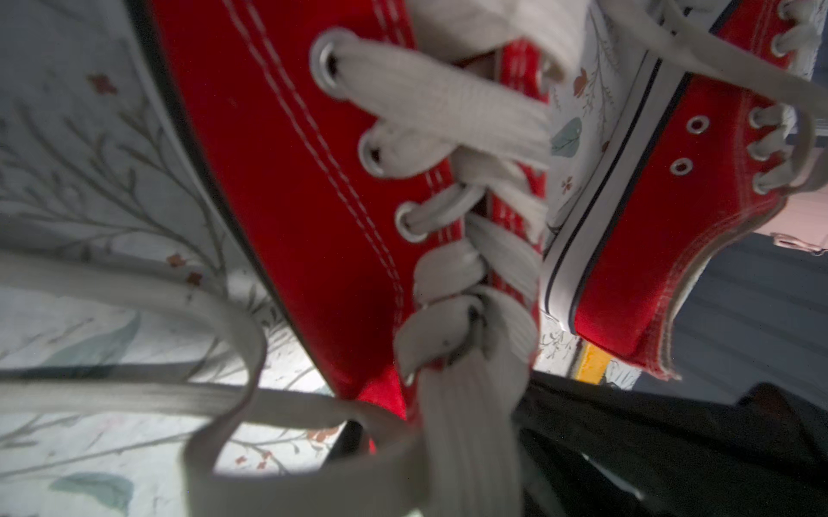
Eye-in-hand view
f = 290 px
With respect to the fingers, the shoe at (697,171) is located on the right.
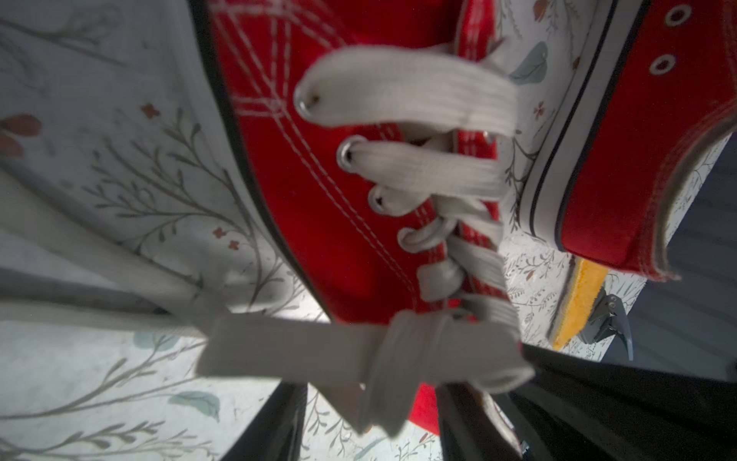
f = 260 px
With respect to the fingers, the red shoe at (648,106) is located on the right.
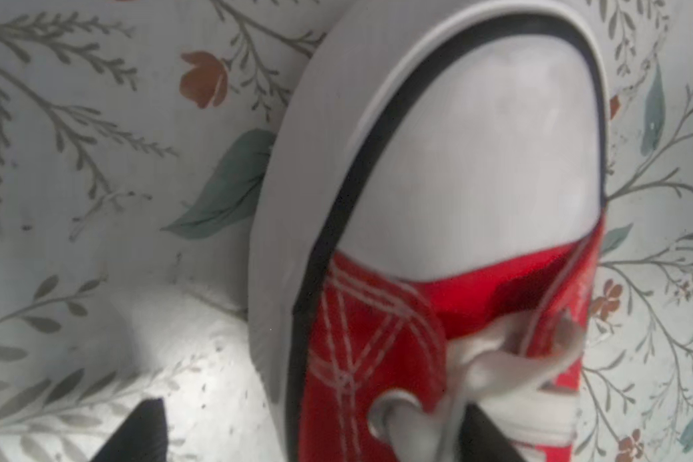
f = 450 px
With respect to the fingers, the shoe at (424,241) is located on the right.
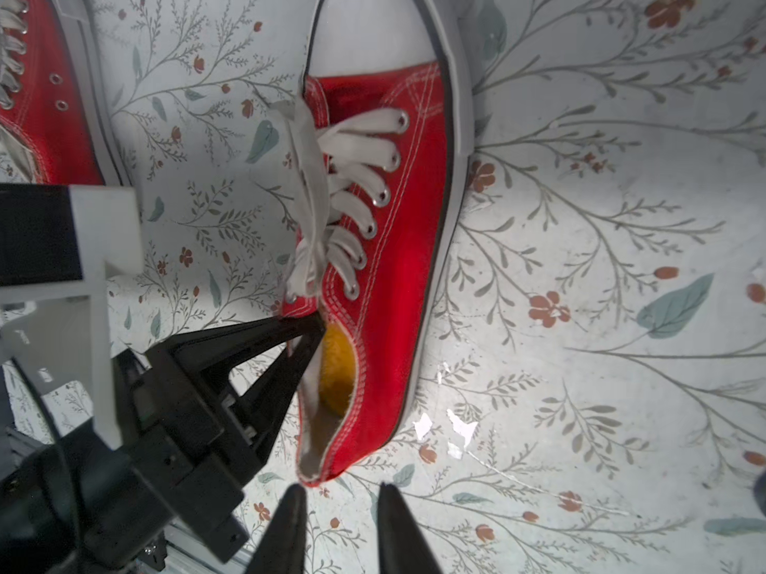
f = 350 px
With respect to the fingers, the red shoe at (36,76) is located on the left.
